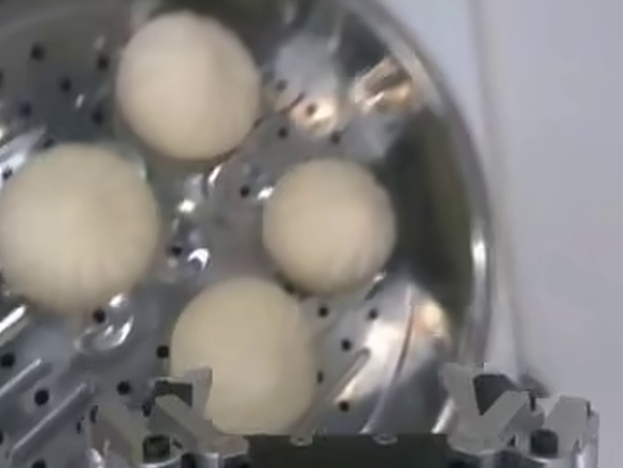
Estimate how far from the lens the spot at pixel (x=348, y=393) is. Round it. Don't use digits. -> twelve inches
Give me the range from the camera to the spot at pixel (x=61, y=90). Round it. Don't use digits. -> twelve inches
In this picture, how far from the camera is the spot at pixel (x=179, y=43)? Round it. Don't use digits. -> eleven inches
